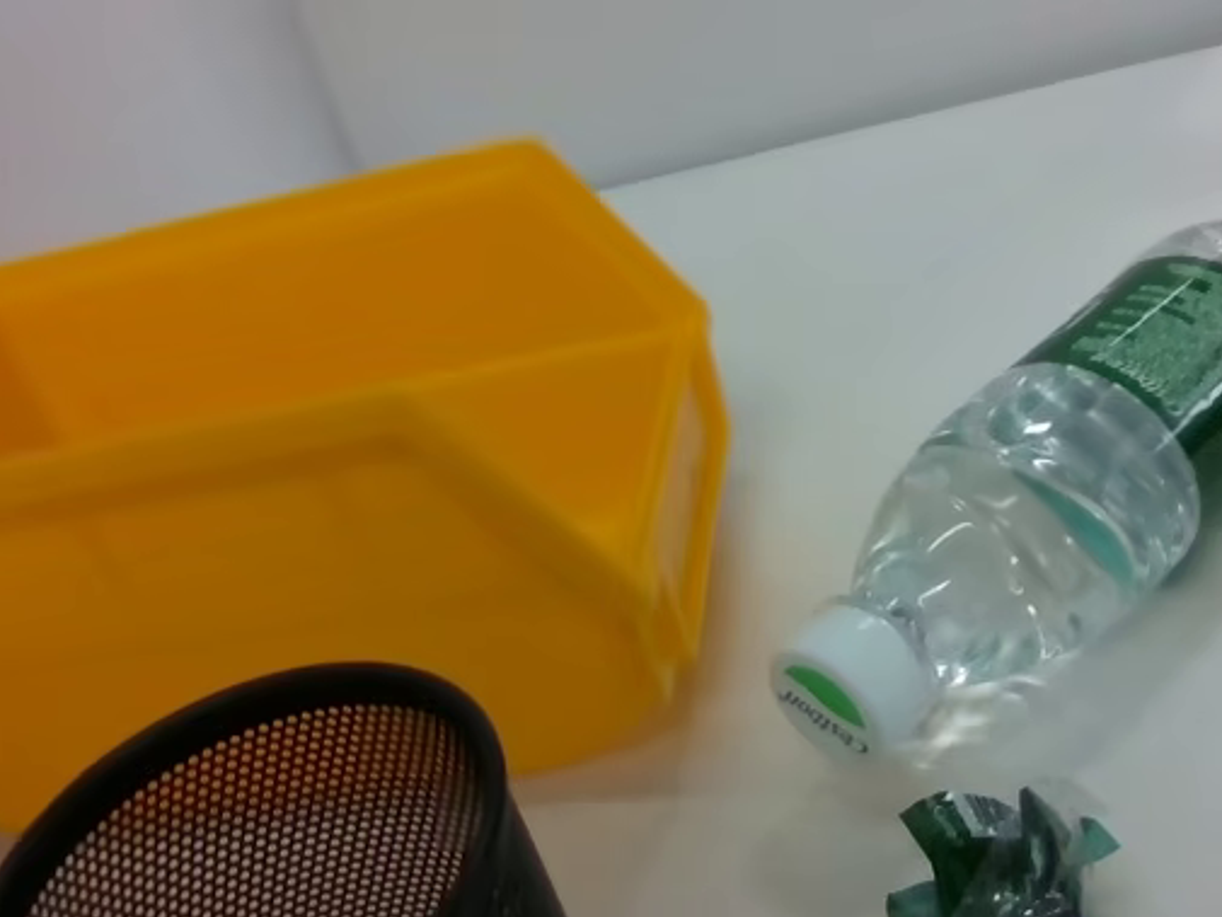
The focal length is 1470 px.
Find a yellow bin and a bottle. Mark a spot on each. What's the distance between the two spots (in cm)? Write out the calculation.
Yellow bin: at (393, 417), depth ≈ 28.9 cm
Bottle: at (1065, 489), depth ≈ 31.4 cm
Difference in the image plane ≈ 14.0 cm
Depth difference = 31.4 - 28.9 = 2.5 cm
Total distance = √(difference in the image plane² + depth difference²) = √(14.0² + 2.5²) = 14.2 cm
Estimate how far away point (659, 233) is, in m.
0.631
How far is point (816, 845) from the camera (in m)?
0.320
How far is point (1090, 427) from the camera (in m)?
0.320
